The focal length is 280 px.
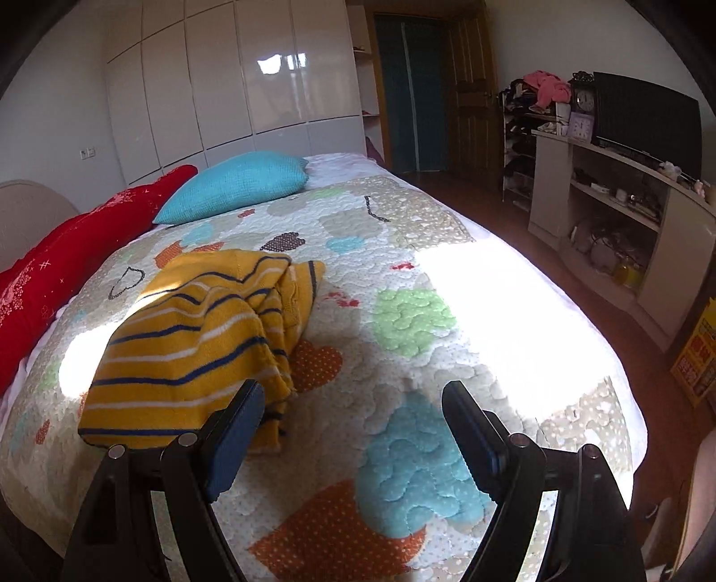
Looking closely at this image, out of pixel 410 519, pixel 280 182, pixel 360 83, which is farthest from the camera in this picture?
pixel 360 83

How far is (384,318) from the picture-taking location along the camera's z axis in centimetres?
25.2

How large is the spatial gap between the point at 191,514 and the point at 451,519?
140mm

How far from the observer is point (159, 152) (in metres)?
1.59

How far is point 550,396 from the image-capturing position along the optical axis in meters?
0.16

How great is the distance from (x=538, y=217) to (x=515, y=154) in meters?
0.72

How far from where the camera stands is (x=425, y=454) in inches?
5.90

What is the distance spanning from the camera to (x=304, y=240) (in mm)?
418

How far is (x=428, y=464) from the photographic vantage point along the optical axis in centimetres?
14.4

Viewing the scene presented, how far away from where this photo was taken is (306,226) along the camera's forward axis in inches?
18.10

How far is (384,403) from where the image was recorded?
0.18m

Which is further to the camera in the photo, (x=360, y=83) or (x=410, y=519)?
(x=360, y=83)

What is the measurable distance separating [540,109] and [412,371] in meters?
2.05

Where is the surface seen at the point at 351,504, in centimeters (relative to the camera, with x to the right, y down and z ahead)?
(-0.1, 11.3, 13.0)

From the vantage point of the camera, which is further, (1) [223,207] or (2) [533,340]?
(1) [223,207]

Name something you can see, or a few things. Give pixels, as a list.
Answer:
- TV (644,121)

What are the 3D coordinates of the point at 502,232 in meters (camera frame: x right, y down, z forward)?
(0.963, -0.493, 1.543)

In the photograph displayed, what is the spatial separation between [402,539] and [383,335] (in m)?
0.16
